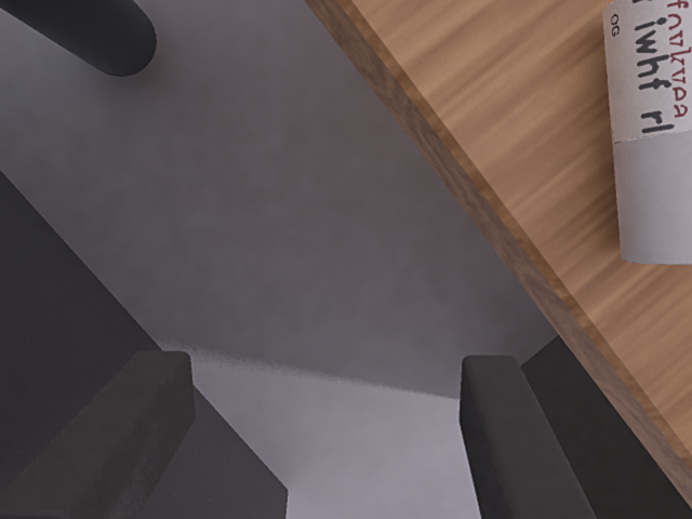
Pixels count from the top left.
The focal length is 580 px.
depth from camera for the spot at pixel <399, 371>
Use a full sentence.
The z-distance from the camera to the spot at pixel <399, 371> is 30.7 inches.

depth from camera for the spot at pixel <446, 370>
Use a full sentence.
The z-distance from the camera to the spot at pixel <446, 370> is 30.9 inches.

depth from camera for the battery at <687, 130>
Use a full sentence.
The z-distance from the camera to the battery at <687, 130> is 3.8 inches.

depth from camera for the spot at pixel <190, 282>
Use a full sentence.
The z-distance from the camera to the spot at pixel <190, 282> is 29.7 inches.

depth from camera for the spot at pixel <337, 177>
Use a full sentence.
The z-distance from the camera to the spot at pixel <337, 177> is 29.6 inches.

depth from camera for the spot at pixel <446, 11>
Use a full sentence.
The z-distance from the camera to the spot at pixel <446, 11> is 4.6 inches.

